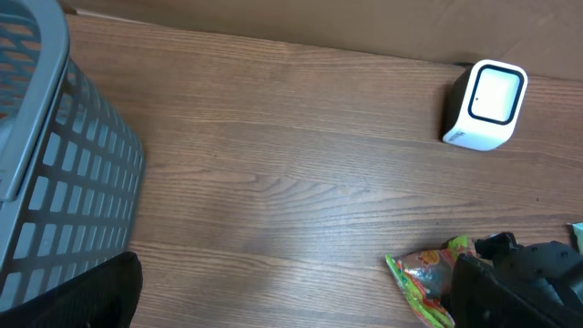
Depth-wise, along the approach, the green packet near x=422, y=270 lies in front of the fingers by 24.6 centimeters.
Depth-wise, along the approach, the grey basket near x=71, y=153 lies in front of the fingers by 17.9 centimeters.
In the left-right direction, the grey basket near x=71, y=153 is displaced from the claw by 20.7 centimeters left.
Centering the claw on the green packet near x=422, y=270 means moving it 18.7 centimeters right and 25.3 centimeters down.
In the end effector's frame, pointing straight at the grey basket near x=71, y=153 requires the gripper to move down.
